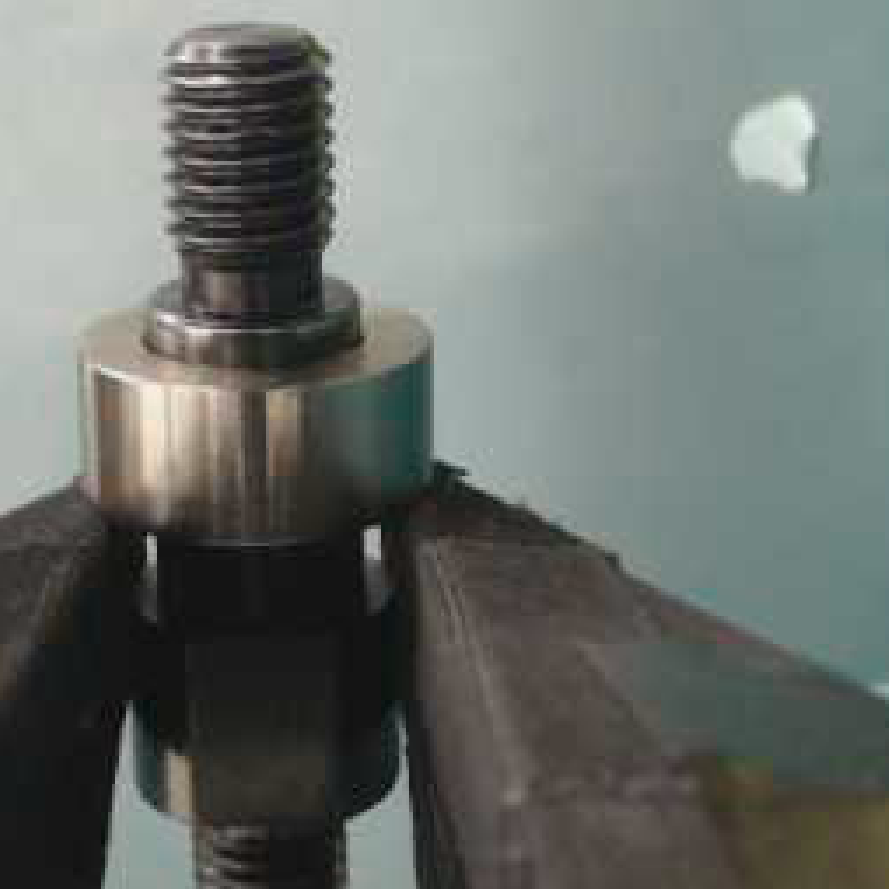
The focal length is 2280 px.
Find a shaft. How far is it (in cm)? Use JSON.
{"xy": [250, 176], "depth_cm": 14.5}
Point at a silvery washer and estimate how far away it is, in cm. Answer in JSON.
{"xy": [257, 414], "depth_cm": 14.5}
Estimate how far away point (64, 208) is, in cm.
30.3
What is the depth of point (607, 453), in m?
0.27
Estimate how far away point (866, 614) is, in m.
0.25
